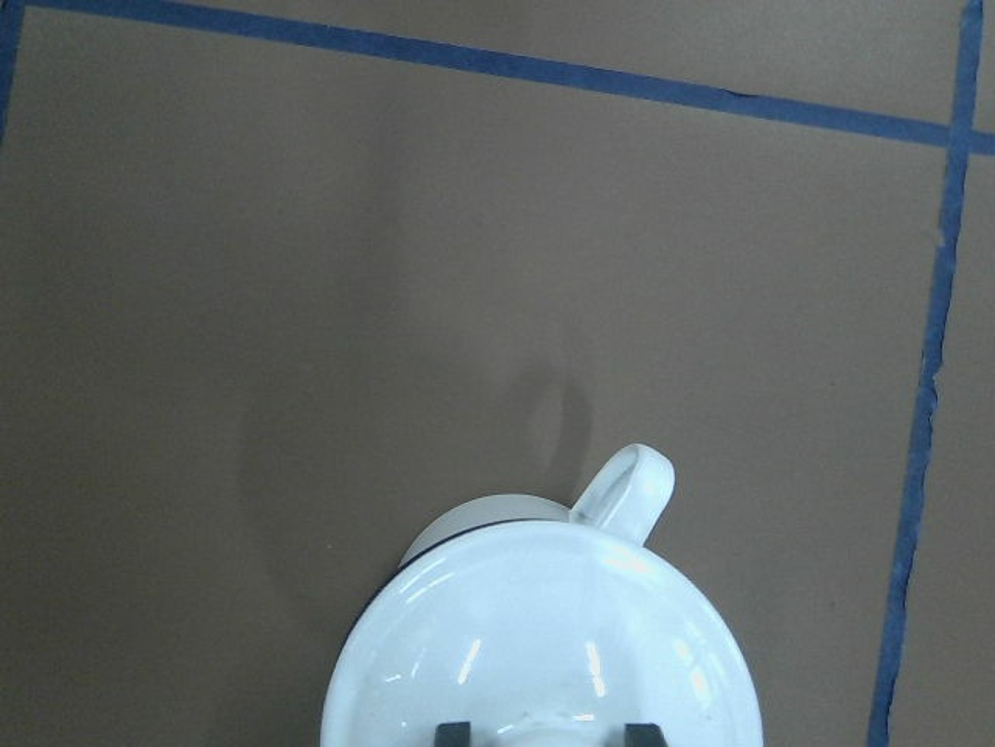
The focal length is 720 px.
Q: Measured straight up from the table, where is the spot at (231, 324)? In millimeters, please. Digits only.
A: 0
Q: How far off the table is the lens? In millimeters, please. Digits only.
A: 296
